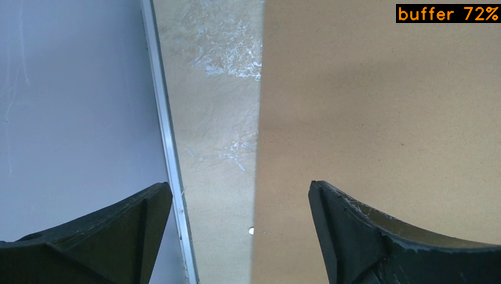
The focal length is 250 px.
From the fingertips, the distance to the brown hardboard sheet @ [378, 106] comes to 19.0 cm.
